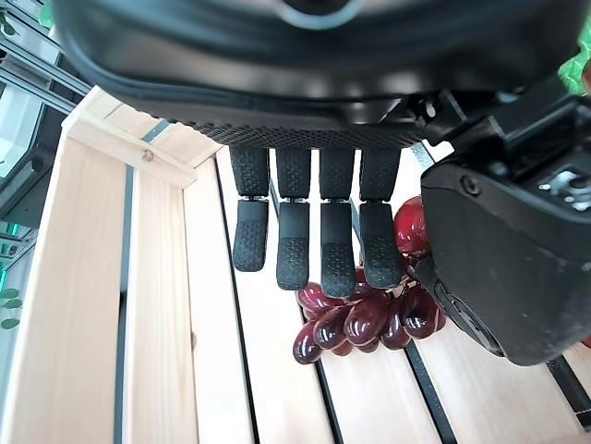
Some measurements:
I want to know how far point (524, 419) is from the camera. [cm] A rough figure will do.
Maybe 15 cm.

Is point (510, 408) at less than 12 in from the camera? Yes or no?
Yes

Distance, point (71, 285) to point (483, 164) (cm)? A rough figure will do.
Roughly 29 cm.

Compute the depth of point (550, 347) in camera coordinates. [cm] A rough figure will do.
The depth is 6 cm.

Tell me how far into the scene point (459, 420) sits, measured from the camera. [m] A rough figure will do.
The depth is 0.16 m.

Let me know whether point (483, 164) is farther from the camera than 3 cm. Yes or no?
Yes

